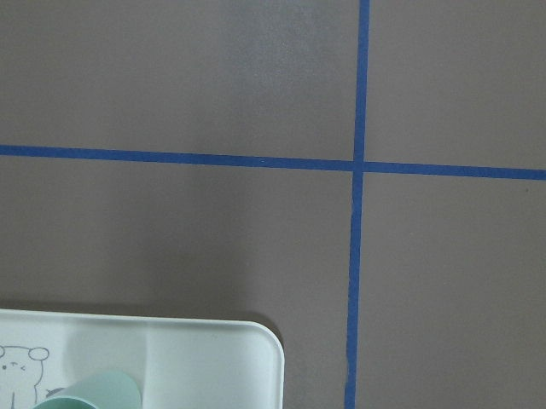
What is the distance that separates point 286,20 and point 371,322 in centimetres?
30.1

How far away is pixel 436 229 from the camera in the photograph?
0.373m

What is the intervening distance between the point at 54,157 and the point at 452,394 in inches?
17.22

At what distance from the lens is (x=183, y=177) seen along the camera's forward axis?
1.232 ft

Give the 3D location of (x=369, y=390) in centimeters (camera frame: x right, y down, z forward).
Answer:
(9.0, 17.5, 36.6)

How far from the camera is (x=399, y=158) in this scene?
14.82 inches

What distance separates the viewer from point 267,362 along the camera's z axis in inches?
14.35

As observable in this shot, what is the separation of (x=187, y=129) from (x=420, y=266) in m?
0.257

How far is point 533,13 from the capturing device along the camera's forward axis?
1.258 feet

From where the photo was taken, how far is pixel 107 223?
1.225 feet

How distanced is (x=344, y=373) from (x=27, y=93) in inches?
15.89

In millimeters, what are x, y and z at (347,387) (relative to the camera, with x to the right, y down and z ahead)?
(69, 172, 366)

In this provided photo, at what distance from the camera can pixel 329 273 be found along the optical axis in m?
0.371

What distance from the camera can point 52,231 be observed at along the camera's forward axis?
373mm

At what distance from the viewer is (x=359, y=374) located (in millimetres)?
367

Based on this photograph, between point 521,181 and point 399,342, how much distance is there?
19.3 centimetres

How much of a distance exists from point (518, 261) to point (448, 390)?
0.455ft

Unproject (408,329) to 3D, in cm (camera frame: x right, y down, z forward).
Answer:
(12.7, 11.9, 36.9)
